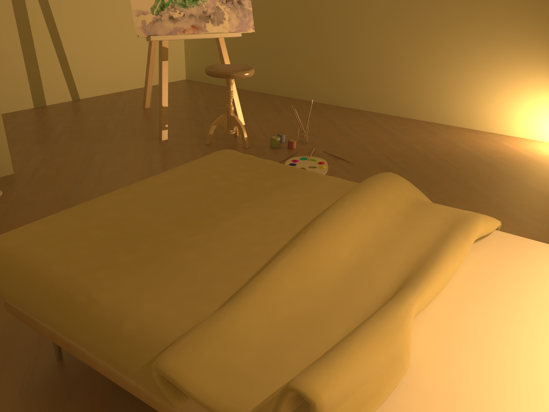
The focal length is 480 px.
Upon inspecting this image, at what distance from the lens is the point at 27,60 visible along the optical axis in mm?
4181

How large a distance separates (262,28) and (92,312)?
14.7 ft

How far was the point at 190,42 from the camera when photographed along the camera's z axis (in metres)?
5.63

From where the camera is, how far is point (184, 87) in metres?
5.43

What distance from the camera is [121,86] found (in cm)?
509

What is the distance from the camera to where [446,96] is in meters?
4.23

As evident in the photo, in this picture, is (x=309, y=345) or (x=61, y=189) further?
(x=61, y=189)

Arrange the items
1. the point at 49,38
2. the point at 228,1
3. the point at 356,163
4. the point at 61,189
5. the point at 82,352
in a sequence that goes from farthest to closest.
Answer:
the point at 49,38 > the point at 228,1 > the point at 356,163 > the point at 61,189 > the point at 82,352

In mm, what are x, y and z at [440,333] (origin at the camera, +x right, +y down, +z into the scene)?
(381, 291, 1088)

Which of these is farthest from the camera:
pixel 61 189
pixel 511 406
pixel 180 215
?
pixel 61 189

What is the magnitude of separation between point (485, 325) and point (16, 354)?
1.39m

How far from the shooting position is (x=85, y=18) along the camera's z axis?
4.54 m

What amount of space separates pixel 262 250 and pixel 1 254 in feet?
2.30

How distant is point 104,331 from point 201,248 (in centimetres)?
36

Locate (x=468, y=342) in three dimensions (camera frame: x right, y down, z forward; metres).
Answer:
(0.43, 0.31, 1.06)

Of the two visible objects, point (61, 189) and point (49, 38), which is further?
point (49, 38)

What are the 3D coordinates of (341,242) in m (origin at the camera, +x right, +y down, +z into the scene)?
(0.18, 0.10, 1.30)

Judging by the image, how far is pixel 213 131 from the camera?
3.52 m

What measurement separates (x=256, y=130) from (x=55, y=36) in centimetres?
211

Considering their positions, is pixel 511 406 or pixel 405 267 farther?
pixel 405 267

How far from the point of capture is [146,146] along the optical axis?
11.3 ft

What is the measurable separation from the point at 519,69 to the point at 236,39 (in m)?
2.88

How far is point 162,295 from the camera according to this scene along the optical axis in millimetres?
1113
